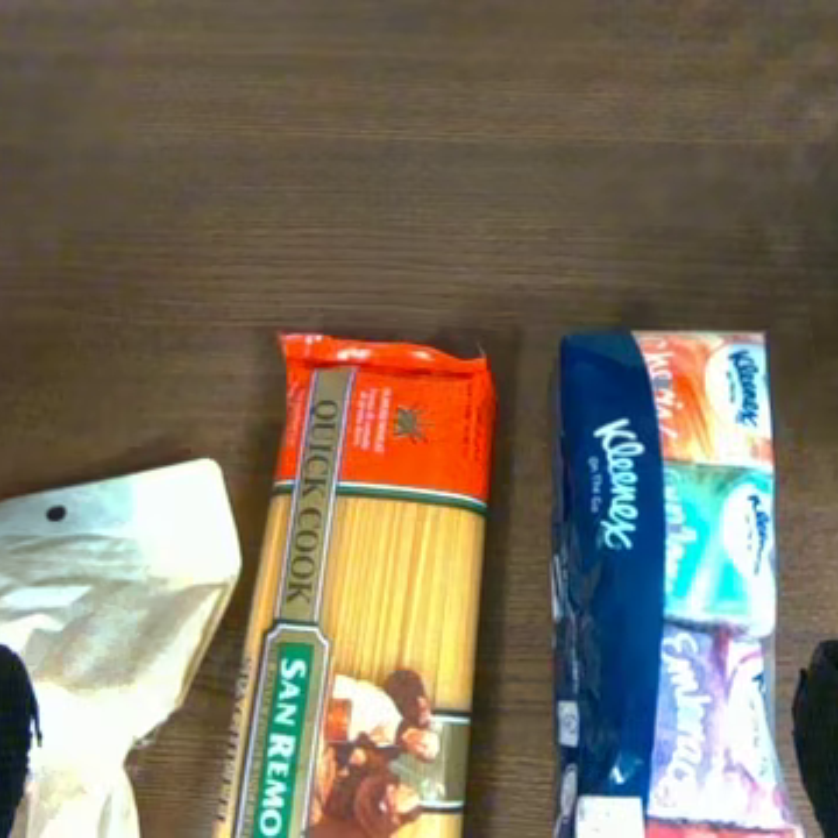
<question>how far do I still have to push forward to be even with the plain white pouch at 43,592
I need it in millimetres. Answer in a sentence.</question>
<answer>Counting only the direction the gripper points, the plain white pouch at 43,592 is ahead of the jaw tips by 153 millimetres.</answer>
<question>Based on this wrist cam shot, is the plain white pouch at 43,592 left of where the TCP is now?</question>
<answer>yes</answer>
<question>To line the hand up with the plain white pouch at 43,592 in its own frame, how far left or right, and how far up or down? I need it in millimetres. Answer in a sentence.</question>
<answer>The sideways and vertical offset from the gripper's axis to the plain white pouch at 43,592 is 146 millimetres to the left and 109 millimetres down.</answer>
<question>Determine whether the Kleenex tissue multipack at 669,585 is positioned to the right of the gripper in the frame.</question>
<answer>yes</answer>
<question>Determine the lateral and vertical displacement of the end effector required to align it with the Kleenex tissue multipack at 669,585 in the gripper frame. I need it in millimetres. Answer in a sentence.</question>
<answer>The alignment correction needed for the Kleenex tissue multipack at 669,585 in gripper coordinates is 72 millimetres to the right and 74 millimetres down.</answer>
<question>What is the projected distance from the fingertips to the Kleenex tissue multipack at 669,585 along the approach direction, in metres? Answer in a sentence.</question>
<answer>The approach-axis offset between the TCP and the Kleenex tissue multipack at 669,585 is 0.115 metres.</answer>
